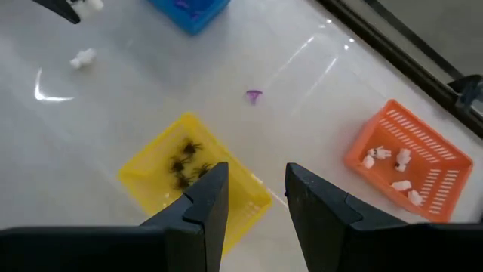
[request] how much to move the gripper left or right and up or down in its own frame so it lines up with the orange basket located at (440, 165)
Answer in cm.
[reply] right by 30.0, down by 12.2
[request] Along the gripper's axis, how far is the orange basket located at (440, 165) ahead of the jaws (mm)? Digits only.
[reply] 241
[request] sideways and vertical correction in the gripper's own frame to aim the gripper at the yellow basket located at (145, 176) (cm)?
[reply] left by 13.6, down by 11.0
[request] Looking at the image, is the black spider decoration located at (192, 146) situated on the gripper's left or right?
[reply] left
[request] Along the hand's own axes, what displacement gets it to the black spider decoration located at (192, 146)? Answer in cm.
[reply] left by 7.8, down by 8.2, forward by 22.1
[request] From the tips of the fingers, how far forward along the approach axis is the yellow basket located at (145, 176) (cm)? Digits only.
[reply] 18.7
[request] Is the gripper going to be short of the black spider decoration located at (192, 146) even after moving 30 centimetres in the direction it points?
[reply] No
